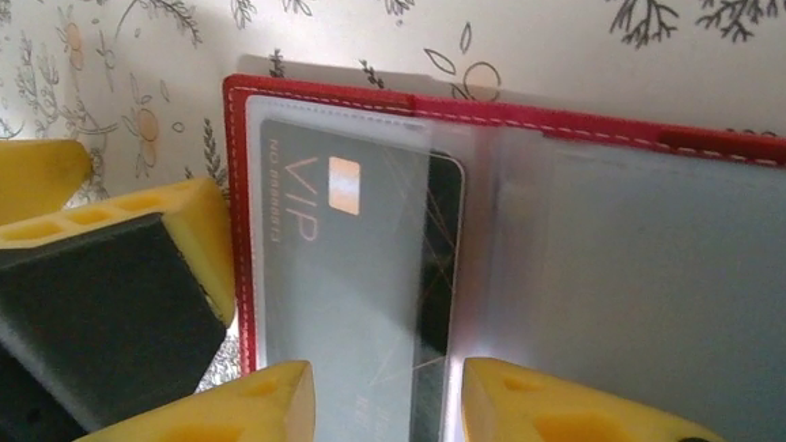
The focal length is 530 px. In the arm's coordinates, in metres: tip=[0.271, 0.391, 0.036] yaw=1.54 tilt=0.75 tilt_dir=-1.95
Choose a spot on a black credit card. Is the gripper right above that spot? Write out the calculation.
Black credit card: pixel (350, 276)
Going straight down, the gripper lands at: (444, 344)
Error right in the image ≈ -0.024 m
Error up in the image ≈ 0.008 m
Image right, in the arm's axes = (cos(yaw), sin(yaw)) = (cos(1.54), sin(1.54)) = (0.031, 1.000)
Image up, in the arm's axes = (-sin(yaw), cos(yaw)) = (-1.000, 0.031)
Move = error right × image right + error up × image up = -0.024 × (0.031, 1.000) + 0.008 × (-1.000, 0.031) = (-0.009, -0.024) m
Goal = tip + move = (0.271, 0.391) + (-0.009, -0.024) = (0.262, 0.367) m
Length of the move = √((-0.009)² + (-0.024)²) = 0.026 m
Lined up (within 0.02 m)? 0.026 ≥ 0.02, so no
